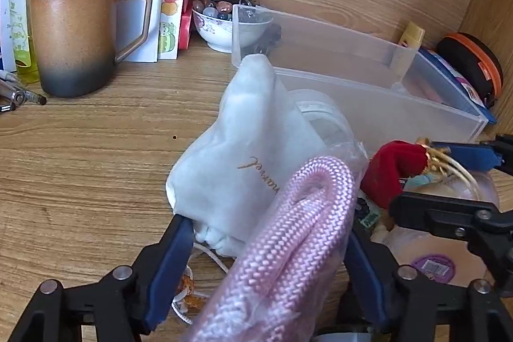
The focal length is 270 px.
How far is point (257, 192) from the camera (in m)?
0.116
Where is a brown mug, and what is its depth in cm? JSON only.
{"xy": [72, 3], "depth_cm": 15.0}
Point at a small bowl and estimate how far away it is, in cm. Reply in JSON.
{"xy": [215, 31], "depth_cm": 29.9}
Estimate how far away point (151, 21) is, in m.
0.252
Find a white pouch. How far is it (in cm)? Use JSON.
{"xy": [227, 177], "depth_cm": 11.1}
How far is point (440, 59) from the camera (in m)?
0.391
